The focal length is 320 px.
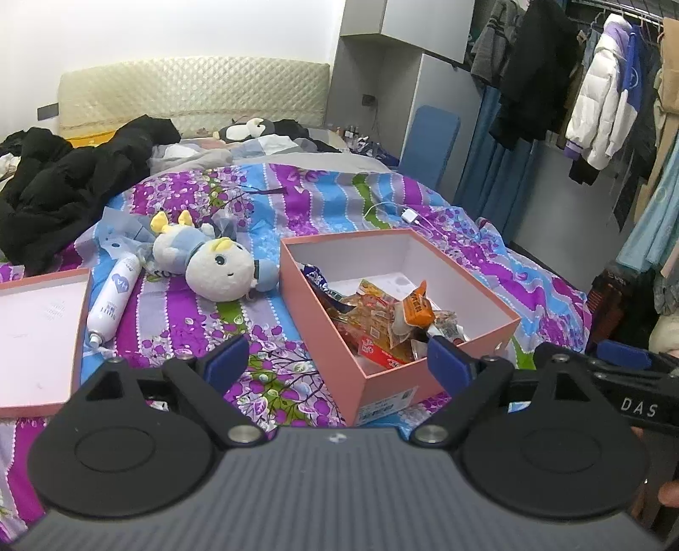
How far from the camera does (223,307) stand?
56.0 centimetres

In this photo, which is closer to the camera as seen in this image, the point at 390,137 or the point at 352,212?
the point at 352,212

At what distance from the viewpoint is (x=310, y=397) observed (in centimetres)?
42.2

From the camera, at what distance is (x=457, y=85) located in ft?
6.420

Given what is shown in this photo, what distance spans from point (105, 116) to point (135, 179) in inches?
49.57

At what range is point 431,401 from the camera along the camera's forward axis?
17.50 inches

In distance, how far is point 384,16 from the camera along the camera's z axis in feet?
4.651

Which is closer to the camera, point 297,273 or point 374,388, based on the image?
point 374,388

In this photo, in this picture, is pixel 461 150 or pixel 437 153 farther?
pixel 461 150

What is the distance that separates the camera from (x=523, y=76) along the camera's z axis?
1.065 m

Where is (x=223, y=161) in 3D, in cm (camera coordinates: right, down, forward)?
(-40.0, -36.3, 100.7)

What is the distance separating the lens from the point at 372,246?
2.259 ft

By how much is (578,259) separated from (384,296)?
6.879 ft

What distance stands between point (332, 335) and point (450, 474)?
0.360 m

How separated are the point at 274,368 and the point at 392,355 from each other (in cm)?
19.0

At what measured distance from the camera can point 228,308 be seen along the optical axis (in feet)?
1.846

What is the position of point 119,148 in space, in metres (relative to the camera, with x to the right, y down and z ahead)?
(-0.622, -0.333, 0.697)

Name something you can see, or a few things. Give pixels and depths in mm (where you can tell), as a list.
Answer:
- plush doll (217, 271): 527 mm
- charger cable (408, 214)
- open pink box (327, 339): 420 mm
- white bottle (113, 303): 447 mm
- pink box lid (38, 331)
